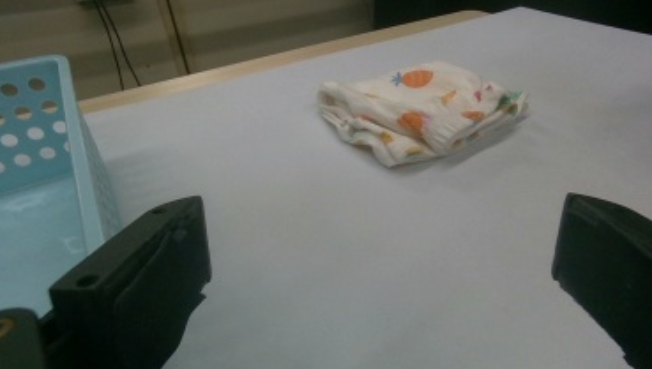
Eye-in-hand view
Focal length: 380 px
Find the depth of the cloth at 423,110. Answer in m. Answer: 0.289 m.
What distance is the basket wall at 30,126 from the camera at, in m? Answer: 0.267 m.
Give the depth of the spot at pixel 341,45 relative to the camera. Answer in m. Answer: 0.571 m.
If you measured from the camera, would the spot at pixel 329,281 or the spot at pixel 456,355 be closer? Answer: The spot at pixel 456,355.
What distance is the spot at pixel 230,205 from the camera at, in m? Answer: 0.259 m.
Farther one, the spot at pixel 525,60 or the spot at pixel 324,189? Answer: The spot at pixel 525,60.
